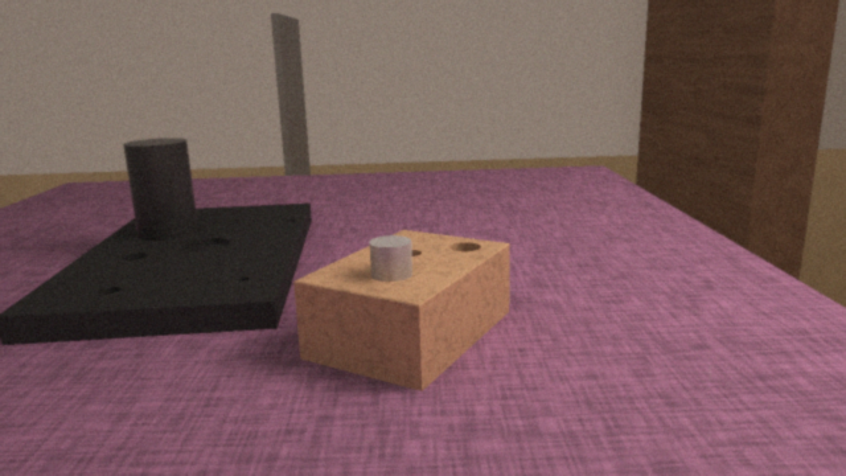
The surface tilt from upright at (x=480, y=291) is 0°.
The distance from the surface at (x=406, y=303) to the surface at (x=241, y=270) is 0.13 metres.
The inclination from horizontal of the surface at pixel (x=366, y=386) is 0°.
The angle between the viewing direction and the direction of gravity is 74°.
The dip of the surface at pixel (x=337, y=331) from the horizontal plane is 90°.
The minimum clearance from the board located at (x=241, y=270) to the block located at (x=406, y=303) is 0.03 metres.
